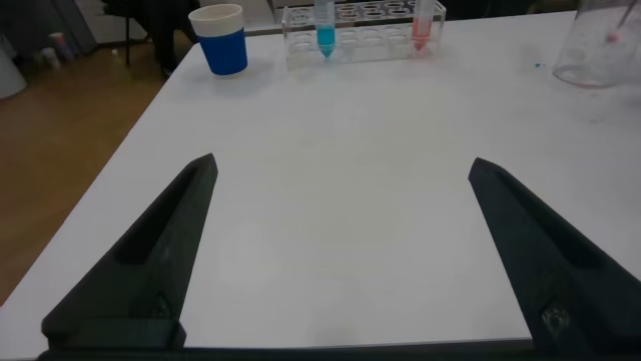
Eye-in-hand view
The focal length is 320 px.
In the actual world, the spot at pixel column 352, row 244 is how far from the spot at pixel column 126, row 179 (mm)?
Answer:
251mm or so.
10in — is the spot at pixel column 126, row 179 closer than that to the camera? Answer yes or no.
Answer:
no
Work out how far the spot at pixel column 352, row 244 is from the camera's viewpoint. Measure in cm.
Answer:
26.4cm from the camera.
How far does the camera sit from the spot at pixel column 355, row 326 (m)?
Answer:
Looks like 0.216m.
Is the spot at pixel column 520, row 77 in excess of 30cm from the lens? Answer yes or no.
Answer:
yes
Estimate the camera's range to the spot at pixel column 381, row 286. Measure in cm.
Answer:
I'd estimate 23.5cm.
